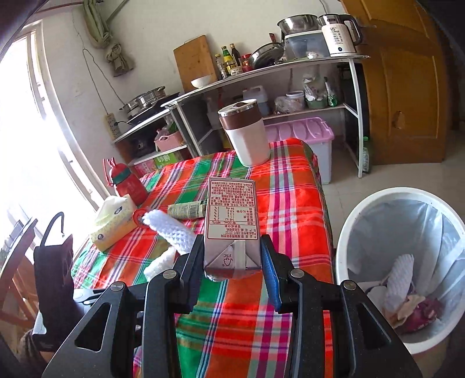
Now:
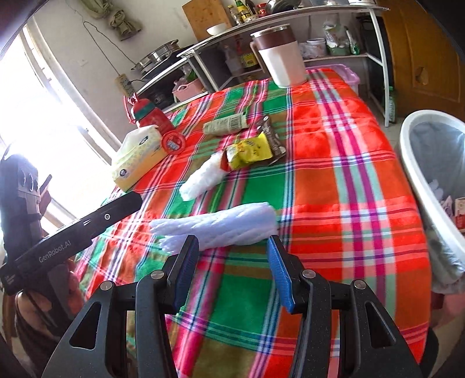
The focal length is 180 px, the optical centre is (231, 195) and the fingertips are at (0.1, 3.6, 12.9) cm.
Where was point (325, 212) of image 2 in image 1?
[246, 310]
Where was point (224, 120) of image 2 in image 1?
[185, 206]
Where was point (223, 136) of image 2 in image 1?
[183, 220]
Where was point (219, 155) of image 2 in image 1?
[174, 250]
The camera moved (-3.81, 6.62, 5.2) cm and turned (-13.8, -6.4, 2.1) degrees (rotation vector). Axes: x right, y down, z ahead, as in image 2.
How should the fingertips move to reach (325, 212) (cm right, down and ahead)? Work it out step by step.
In image 1: (246, 310)
Lens distortion: too large to triangulate
Depth by eye ~ 13.3 cm
Right of the camera ~ 7.7 cm
Down from the camera ~ 1.4 cm
From the fingertips = (right, down, depth) - fingertips = (7.7, 1.4, 13.3) - (0.1, 3.6, 12.9) = (7.6, -2.2, 0.4) cm
Between the fingers? no
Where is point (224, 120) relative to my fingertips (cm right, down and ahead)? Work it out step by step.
In image 1: (185, 206)
Lens distortion: too large to triangulate
Depth by eye ~ 27.5 cm
Right of the camera ~ -1.0 cm
Down from the camera ~ -12.3 cm
From the fingertips = (right, down, depth) - fingertips = (-1.0, -12.3, 27.5) - (0.1, 3.6, 12.9) = (-1.1, -15.9, 14.6) cm
Between the fingers? no
